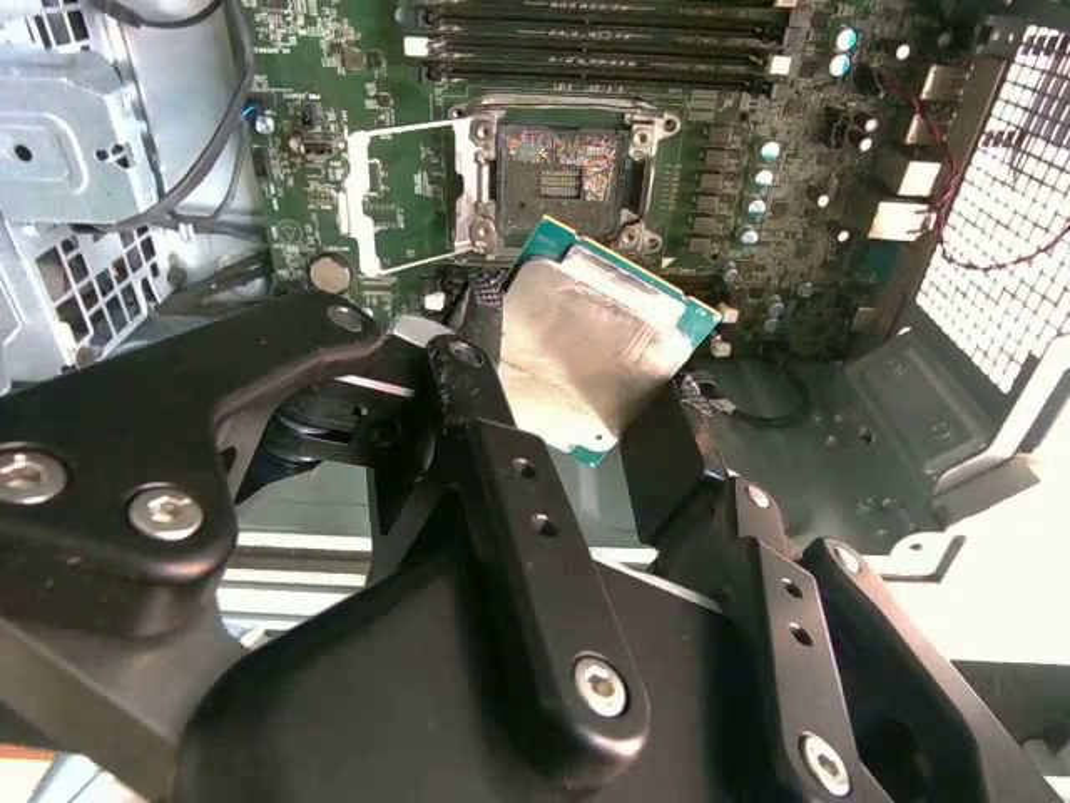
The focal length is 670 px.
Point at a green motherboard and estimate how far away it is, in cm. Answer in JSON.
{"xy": [699, 134], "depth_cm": 29.5}
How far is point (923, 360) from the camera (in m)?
0.281
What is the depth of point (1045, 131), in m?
0.227
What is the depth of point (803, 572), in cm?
9.8
